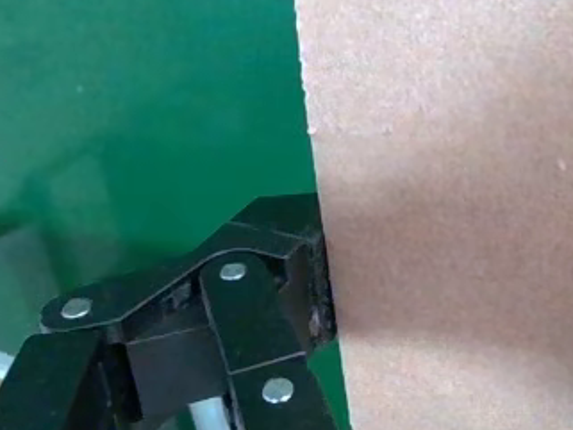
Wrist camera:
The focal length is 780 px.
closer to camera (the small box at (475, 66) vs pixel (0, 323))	the small box at (475, 66)
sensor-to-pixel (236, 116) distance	118.0 cm
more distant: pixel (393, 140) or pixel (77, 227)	pixel (77, 227)
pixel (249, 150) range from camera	120.8 cm
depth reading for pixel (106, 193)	144.9 cm
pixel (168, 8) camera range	111.2 cm
